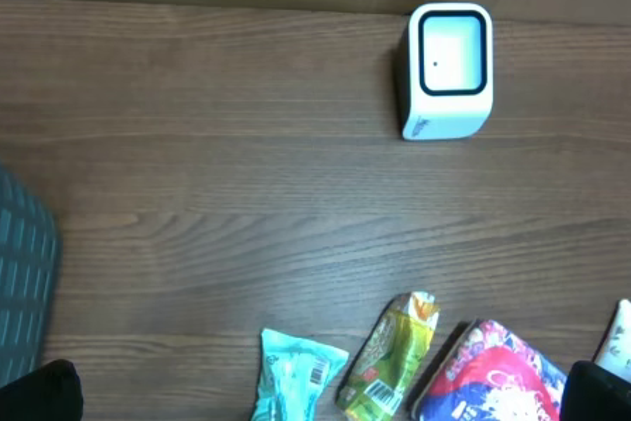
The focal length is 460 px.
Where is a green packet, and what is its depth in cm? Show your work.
Location: (397, 345)
Edges: (363, 346), (415, 373)
Span in the image = sqrt((415 - 363)**2 + (373 - 346)**2) = 59 px
Actual span ~ 5.8 cm
Depth = focal length * actual span / span in the image = 460 * 5.8 / 59 = 45.2 cm
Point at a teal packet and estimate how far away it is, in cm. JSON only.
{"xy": [303, 363], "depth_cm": 43.1}
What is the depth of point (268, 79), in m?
0.526
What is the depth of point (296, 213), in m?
0.494
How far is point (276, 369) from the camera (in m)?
0.426
